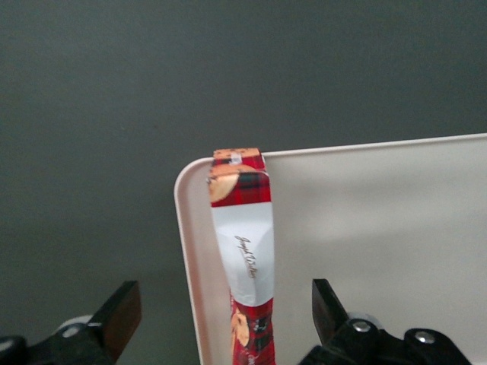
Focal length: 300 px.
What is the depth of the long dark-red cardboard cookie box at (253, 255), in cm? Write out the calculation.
Physical size ≈ 3.2 cm
Endpoints: (222, 259), (274, 254)
Size in the image = sqrt((274 - 222)^2 + (259 - 254)^2) = 52 px
Distance = focal length * physical size / size in the image = 300 * 3.2 / 52 = 18.5 cm
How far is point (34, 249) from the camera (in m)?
0.277
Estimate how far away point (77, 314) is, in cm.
29.3
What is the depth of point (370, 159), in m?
0.261
